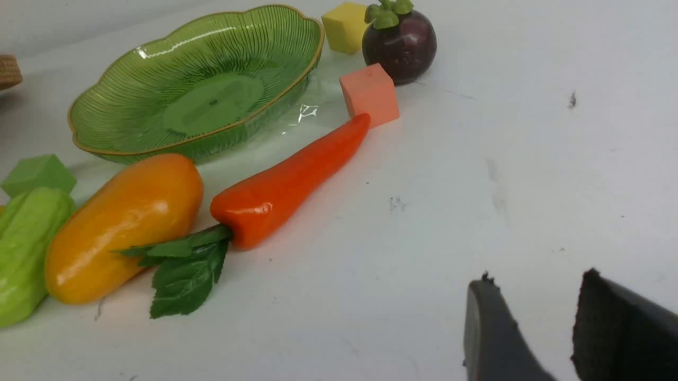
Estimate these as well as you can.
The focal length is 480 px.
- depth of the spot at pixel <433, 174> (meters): 0.328
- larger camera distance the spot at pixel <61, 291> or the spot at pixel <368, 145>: spot at pixel <368, 145>
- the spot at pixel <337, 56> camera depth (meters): 0.490
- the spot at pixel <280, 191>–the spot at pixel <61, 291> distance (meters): 0.141
